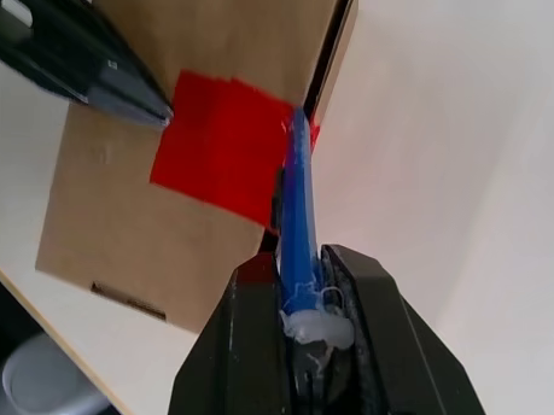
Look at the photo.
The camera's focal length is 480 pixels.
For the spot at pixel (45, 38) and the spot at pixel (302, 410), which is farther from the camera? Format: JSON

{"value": "spot at pixel (45, 38)"}

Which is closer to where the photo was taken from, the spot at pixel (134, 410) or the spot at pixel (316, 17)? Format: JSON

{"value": "spot at pixel (316, 17)"}

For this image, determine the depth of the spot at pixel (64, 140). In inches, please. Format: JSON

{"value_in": 7}

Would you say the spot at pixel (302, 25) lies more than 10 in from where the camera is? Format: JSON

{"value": false}

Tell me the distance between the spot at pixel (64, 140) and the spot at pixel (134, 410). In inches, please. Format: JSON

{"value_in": 7}

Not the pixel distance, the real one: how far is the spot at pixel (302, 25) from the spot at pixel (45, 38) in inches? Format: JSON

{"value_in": 3}

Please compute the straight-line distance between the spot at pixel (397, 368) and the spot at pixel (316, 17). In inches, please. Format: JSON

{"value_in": 5}

